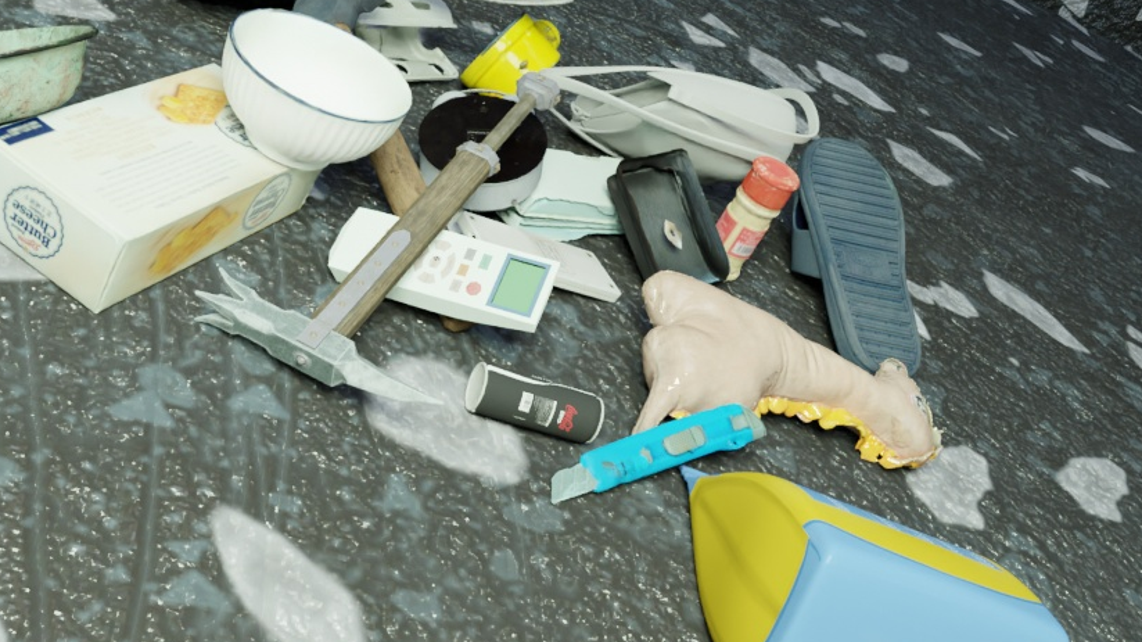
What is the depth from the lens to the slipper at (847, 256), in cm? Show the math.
Edges: (833, 138), (865, 369)
Actual size across the line of sight ≈ 20.5 cm
Size in the image = sqrt((865 - 833)^2 + (369 - 138)^2) = 233 px
Focal length ≈ 1270 px
Distance = focal length * actual size / size in the image = 1270 * 20.5 / 233 = 111.7 cm
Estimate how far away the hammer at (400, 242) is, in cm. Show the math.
Edges: (198, 321), (557, 86)
Actual size across the line of sight ≈ 27.1 cm
Size in the image = sqrt((557 - 198)^2 + (321 - 86)^2) = 429 px
Distance = focal length * actual size / size in the image = 1270 * 27.1 / 429 = 80.2 cm
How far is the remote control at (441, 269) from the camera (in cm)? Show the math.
Edges: (334, 241), (547, 301)
Actual size across the line of sight ≈ 14.1 cm
Size in the image = sqrt((547 - 334)^2 + (301 - 241)^2) = 221 px
Distance = focal length * actual size / size in the image = 1270 * 14.1 / 221 = 81.0 cm
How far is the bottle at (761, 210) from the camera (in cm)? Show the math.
Edges: (797, 174), (726, 279)
Actual size across the line of sight ≈ 10.4 cm
Size in the image = sqrt((797 - 726)^2 + (279 - 174)^2) = 127 px
Distance = focal length * actual size / size in the image = 1270 * 10.4 / 127 = 104.0 cm
